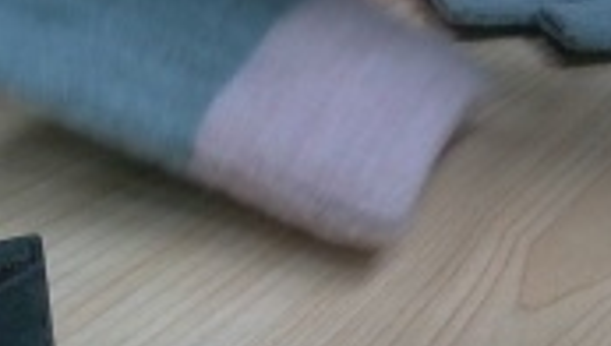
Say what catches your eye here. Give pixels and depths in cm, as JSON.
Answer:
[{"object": "pink cuff", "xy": [333, 114], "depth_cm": 18.8}]

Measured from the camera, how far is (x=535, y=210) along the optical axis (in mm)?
204

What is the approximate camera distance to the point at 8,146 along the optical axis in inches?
9.10

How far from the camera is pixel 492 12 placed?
0.29 meters

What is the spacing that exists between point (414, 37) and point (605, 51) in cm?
10.5

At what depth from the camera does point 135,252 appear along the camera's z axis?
192 mm

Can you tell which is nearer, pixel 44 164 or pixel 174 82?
pixel 174 82

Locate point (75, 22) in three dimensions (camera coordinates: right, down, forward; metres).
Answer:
(-0.056, -0.036, 0.196)

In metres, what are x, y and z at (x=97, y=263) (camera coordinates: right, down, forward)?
(-0.051, 0.022, 0.189)

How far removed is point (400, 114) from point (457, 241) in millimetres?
35

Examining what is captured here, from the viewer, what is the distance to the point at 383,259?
7.42 inches

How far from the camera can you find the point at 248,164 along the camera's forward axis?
18.2 centimetres

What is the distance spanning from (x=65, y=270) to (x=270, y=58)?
7.2cm

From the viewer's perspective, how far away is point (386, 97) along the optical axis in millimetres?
193

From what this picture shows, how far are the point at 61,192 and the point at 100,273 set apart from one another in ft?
0.12

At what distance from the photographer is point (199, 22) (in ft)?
0.64

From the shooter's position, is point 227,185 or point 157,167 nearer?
point 227,185

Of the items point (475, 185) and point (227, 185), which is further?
point (475, 185)
